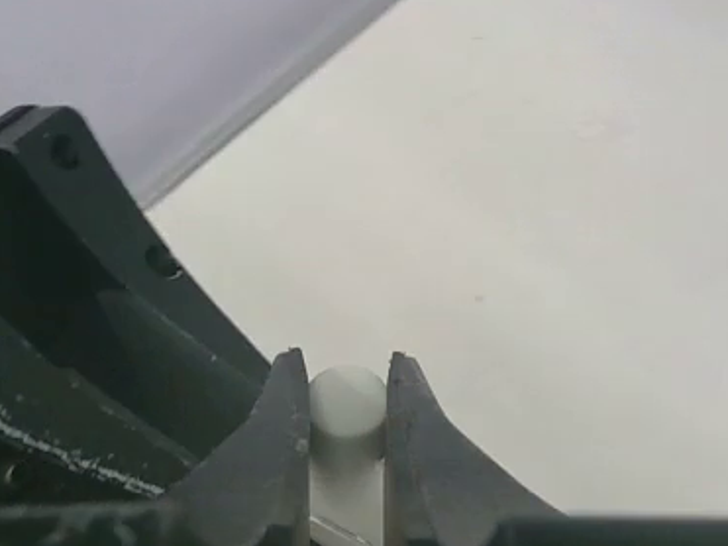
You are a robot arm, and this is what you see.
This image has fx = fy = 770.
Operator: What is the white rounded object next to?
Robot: It is between the two grey gripper fingers.
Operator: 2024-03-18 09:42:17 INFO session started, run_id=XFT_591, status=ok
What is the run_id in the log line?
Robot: XFT_591
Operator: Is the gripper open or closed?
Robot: It is partly open, with its fingers apart on either side of a white object.
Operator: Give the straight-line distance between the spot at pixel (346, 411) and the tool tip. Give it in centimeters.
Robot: My estimate: 1.8 cm.
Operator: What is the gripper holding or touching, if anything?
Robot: It appears to be holding a white object with a rounded end.
